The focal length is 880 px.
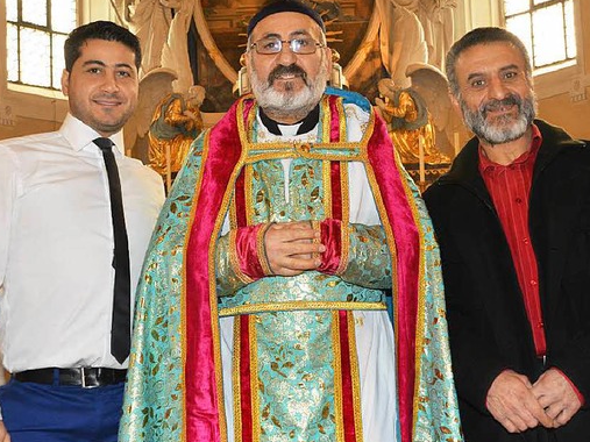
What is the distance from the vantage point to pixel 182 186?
2.87 metres

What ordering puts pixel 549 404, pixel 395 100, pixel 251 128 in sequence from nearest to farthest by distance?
pixel 549 404, pixel 251 128, pixel 395 100

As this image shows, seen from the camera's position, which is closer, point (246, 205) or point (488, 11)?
point (246, 205)

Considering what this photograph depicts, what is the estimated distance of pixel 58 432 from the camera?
8.90ft

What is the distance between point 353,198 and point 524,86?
2.27 ft

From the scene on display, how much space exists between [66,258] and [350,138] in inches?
40.3

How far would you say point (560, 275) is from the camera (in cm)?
268

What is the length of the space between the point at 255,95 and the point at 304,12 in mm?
332

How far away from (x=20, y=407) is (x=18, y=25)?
12.8 meters

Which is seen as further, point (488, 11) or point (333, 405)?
point (488, 11)

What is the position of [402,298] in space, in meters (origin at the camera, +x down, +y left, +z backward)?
(0.24, -0.33, -2.70)

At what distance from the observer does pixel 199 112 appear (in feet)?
45.3

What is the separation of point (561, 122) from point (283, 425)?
11.7 m

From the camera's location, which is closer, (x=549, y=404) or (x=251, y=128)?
(x=549, y=404)

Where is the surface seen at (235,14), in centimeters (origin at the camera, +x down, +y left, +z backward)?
(-344, 99, -1456)

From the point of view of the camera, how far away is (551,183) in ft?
9.12

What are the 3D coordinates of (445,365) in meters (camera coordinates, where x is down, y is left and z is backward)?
(0.44, -0.46, -2.65)

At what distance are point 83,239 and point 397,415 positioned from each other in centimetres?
116

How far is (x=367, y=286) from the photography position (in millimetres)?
2767

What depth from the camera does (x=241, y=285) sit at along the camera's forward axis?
269 cm

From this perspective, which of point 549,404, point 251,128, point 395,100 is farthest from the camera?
point 395,100

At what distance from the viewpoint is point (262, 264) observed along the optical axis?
2589mm

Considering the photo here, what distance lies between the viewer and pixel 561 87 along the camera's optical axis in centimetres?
1331
